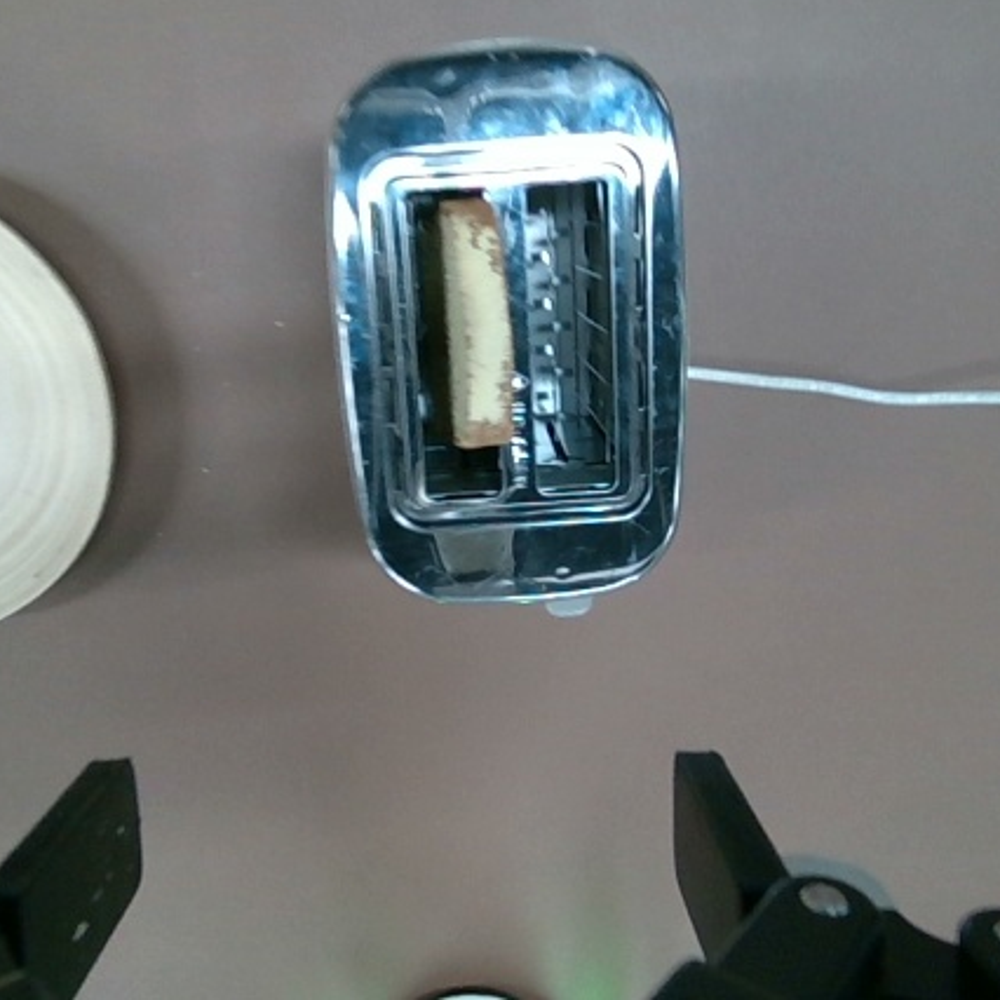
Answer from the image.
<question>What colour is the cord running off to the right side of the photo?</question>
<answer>White</answer>
<question>Which horizontal and vertical shift centers the end effector on the toast at column 468, row 318? Answer in a sentence.</question>
<answer>Jog 0.013 metres right and 0.085 metres up.</answer>
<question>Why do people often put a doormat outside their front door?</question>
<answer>It lets people wipe dirt and water off their shoes before they come inside.</answer>
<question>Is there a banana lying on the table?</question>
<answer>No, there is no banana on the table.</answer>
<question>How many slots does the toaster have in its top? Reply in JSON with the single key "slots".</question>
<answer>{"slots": 2}</answer>
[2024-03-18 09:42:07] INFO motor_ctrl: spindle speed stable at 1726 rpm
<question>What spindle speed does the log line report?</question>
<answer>1726 rpm</answer>
<question>How far ahead of the fingertips, in the direction they point, is the toast at column 468, row 318? Tell me briefly.</question>
<answer>Roughly 0.207 metres ahead of the tips.</answer>
